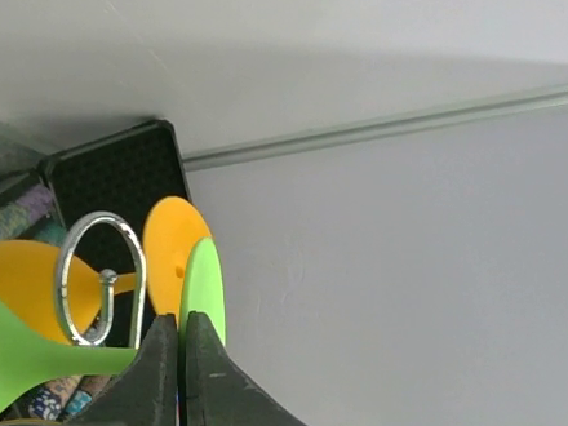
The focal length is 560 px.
- depth of point (482, 79)
- The camera sees point (482, 79) at a depth of 86.8 cm.
- Report the depth difference of point (282, 395) with respect to point (98, 142).
- From the camera, point (282, 395) is more distant than point (98, 142) by 23.3 cm.
- When you look at this picture and think about how far things are from the camera, which would you say is nearer, point (21, 134) or point (254, 336)?
- Checking point (21, 134) against point (254, 336), the one with less depth is point (21, 134).
